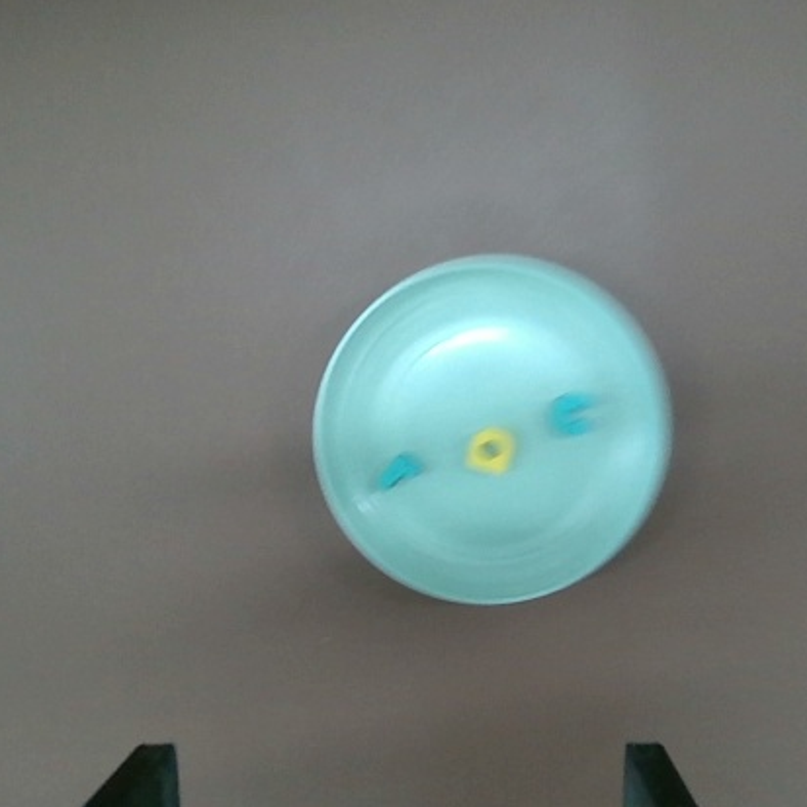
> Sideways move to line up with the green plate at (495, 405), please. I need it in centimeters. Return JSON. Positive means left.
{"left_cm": -3.5}
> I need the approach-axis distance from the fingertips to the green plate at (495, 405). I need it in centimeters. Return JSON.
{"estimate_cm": 28.6}
